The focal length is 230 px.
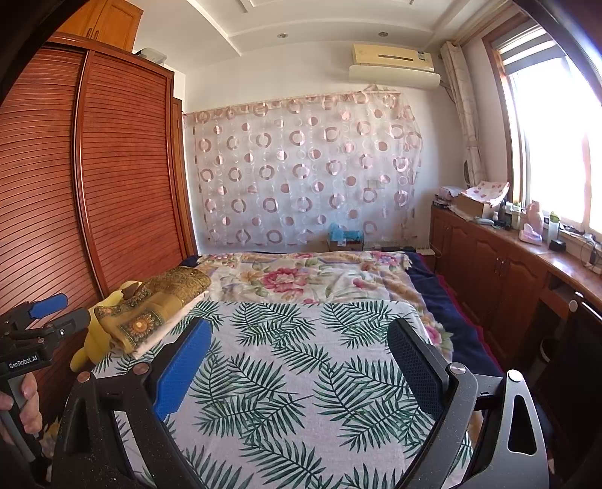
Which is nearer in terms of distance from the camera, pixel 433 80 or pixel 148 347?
pixel 148 347

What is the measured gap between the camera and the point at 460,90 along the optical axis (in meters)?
1.186

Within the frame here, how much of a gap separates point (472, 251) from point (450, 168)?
0.926 m

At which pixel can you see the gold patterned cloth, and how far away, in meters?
(158,304), 0.460 meters

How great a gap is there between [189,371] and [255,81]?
2.347 metres

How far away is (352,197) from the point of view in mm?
1957

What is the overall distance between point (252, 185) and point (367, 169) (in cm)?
101.5

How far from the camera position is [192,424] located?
23.2 cm

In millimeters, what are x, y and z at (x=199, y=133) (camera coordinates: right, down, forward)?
(-952, -1201, 1876)

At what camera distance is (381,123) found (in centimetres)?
168.6

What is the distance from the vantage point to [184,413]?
0.246 m

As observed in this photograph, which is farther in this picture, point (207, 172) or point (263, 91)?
point (207, 172)

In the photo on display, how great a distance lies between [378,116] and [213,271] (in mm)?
1773

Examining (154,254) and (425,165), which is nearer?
(154,254)

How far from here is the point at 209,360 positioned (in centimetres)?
35.6

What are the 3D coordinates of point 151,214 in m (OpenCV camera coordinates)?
(-0.756, -0.228, 1.021)

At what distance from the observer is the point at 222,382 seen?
0.310 meters

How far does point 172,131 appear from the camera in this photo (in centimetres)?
111.1
